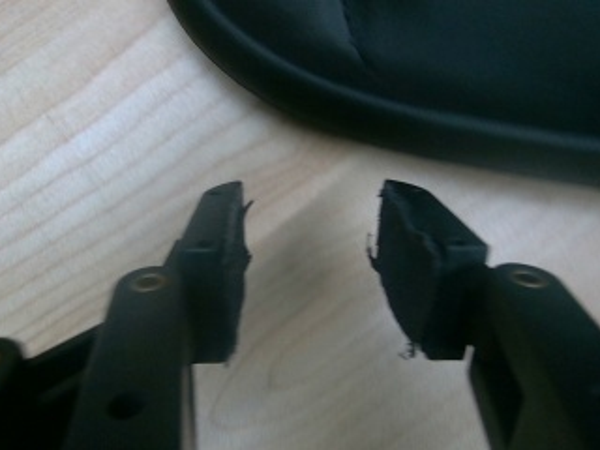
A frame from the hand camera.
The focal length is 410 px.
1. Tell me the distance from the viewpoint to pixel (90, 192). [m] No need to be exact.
around 0.13 m
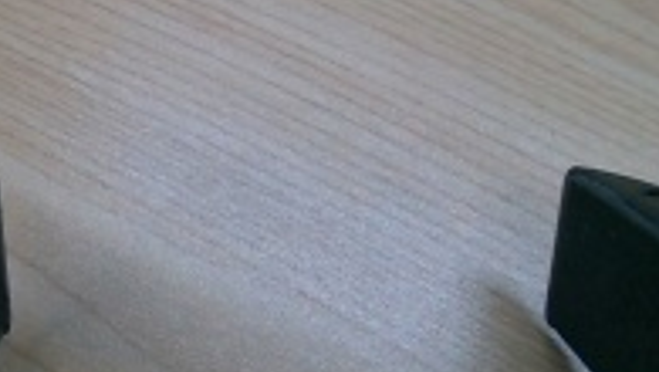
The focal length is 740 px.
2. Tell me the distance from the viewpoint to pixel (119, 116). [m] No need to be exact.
around 0.12 m
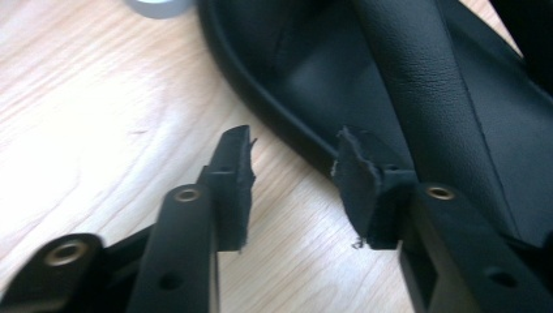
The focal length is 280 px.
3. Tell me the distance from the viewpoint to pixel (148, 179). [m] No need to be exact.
around 0.14 m
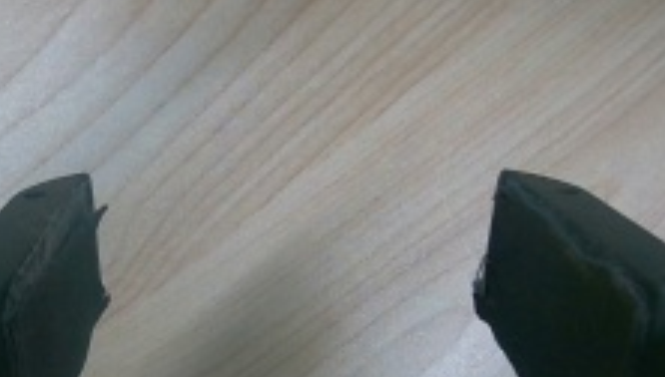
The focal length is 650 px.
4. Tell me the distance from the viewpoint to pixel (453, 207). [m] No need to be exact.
around 0.16 m
